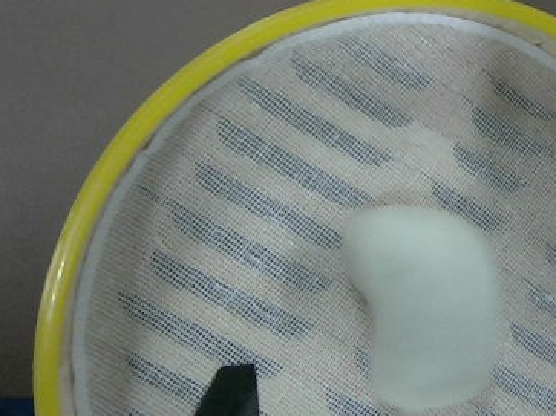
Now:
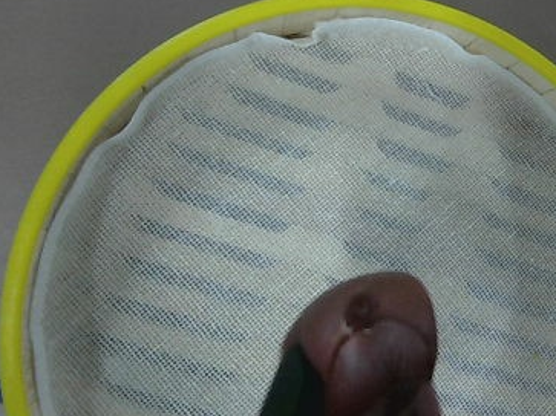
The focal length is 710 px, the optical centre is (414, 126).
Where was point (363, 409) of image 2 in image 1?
moved
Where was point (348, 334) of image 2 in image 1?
moved
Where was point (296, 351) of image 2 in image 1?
on the gripper
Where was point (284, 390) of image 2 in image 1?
on the gripper
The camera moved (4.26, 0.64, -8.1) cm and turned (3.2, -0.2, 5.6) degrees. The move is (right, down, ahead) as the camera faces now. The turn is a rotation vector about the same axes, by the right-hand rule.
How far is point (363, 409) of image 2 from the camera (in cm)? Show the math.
Match in image 1: it moved, so can't triangulate
Depth: about 14.5 cm
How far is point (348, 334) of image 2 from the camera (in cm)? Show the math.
Match in image 1: it moved, so can't triangulate
Depth: about 14.6 cm
